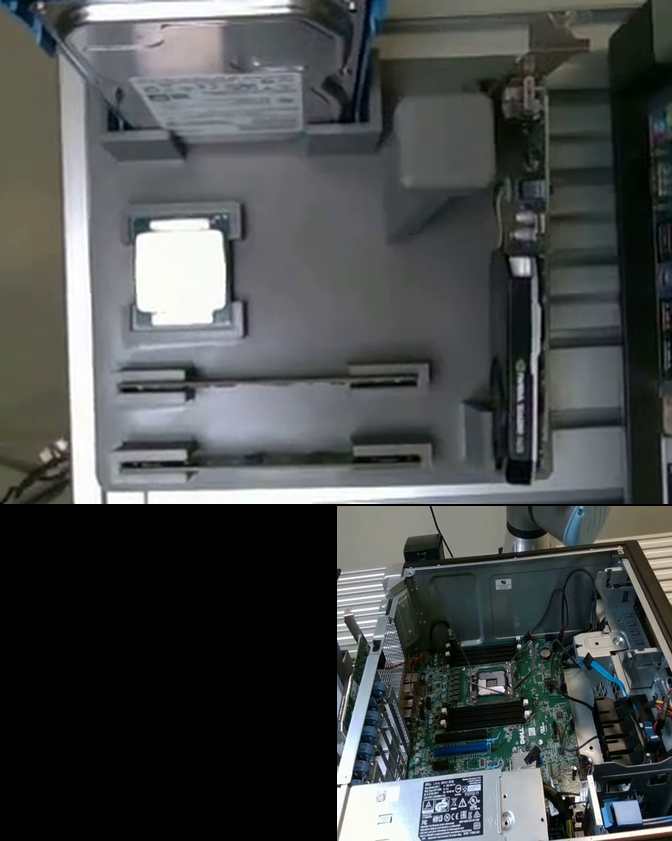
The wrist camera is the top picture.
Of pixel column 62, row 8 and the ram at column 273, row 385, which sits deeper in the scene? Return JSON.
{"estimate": "ram at column 273, row 385"}

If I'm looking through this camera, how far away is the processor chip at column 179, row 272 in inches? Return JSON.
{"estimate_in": 13.4}

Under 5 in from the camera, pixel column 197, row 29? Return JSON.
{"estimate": false}

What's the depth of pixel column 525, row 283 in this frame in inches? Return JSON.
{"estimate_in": 11.1}

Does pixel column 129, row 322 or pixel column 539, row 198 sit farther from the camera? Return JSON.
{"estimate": "pixel column 129, row 322"}

